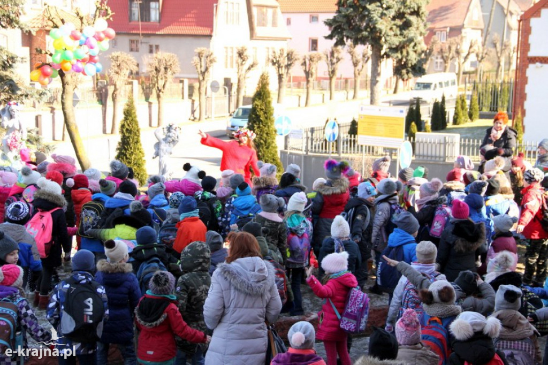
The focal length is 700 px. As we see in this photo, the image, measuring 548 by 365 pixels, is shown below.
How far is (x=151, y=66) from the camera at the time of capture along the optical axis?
121 feet

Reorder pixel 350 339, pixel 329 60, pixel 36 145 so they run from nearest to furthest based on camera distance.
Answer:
pixel 350 339 → pixel 36 145 → pixel 329 60

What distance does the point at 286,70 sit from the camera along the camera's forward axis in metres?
49.6

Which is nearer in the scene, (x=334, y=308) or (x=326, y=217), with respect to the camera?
(x=334, y=308)

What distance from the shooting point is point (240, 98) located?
44.9 m

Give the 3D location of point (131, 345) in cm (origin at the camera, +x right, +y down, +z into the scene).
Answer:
(-132, 151, 649)

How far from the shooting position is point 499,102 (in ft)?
116

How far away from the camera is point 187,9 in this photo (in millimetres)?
49938

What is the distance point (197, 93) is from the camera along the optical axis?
4241 centimetres

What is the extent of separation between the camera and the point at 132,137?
1833 cm

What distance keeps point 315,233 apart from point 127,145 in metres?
10.4

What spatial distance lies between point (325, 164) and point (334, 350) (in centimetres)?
337

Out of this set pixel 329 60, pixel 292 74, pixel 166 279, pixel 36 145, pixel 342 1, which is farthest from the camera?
pixel 292 74

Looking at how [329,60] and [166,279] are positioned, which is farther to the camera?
[329,60]

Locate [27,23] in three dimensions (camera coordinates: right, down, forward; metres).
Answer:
(-6.59, -4.25, 18.75)

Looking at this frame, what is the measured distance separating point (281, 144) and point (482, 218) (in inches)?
894

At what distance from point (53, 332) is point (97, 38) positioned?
1070 cm

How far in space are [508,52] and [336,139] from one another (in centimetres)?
5693

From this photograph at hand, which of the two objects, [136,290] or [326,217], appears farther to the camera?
[326,217]

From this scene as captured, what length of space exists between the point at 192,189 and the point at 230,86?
1455 inches

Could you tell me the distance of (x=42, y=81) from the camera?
16234 mm

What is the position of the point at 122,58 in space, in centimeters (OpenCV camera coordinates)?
(-727, -599, 3372)

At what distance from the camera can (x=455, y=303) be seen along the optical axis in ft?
20.1
